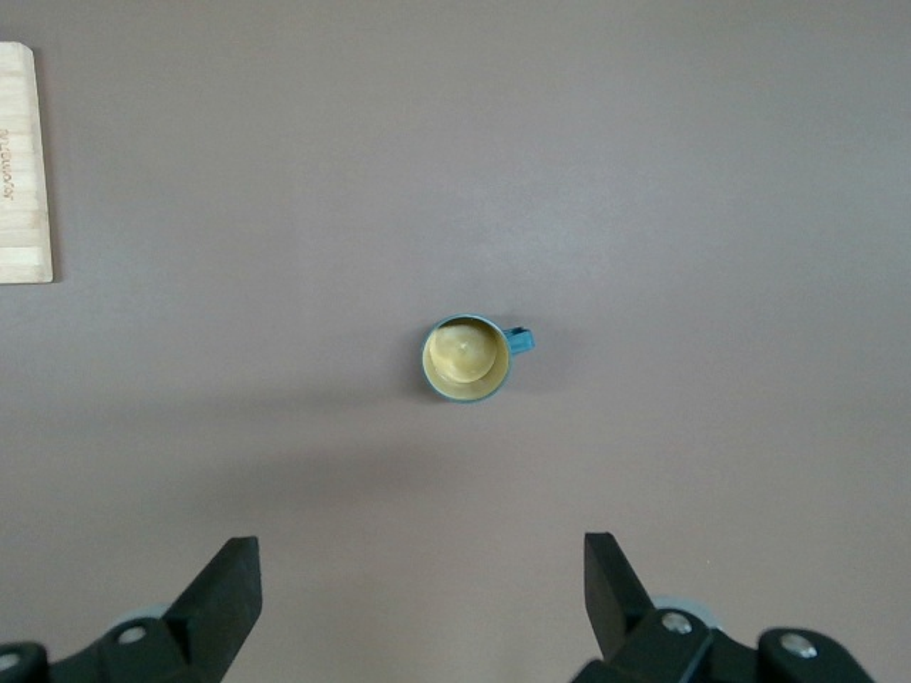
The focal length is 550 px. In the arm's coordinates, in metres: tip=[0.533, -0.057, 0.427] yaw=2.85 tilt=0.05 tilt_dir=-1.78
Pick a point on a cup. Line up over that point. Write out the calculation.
Cup: at (470, 352)
Going straight down, the gripper lands at: (447, 374)
Gap right in the image ≈ 0.024 m
Gap up in the image ≈ 0.023 m
Image right, in the arm's axes = (cos(yaw), sin(yaw)) = (cos(2.85), sin(2.85)) = (-0.958, 0.287)
Image up, in the arm's axes = (-sin(yaw), cos(yaw)) = (-0.287, -0.958)
Move = gap right · image right + gap up · image up = 0.024 · (-0.958, 0.287) + 0.023 · (-0.287, -0.958) = (-0.030, -0.015) m
New position = tip + move = (0.533, -0.057) + (-0.030, -0.015) = (0.503, -0.072) m
Distance to move = √((-0.030)² + (-0.015)²) = 0.034 m
Lined up to begin with (within 0.02 m)? 0.034 ≥ 0.02, so no
